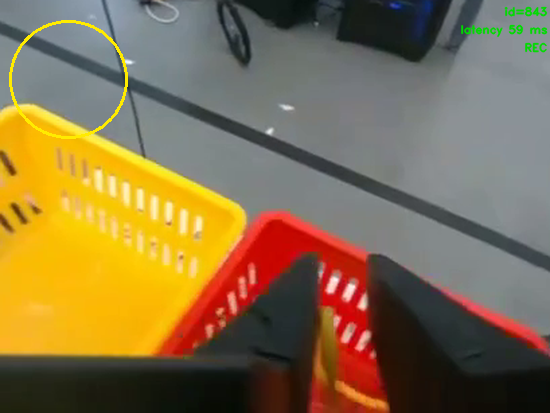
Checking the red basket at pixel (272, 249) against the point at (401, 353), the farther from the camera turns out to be the red basket at pixel (272, 249).
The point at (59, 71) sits 1.79 meters from the camera.
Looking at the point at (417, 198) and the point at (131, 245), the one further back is the point at (417, 198).
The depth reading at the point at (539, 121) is 1.89 meters.
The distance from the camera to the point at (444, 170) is 1.63 meters.
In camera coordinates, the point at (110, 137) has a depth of 1.59 meters.
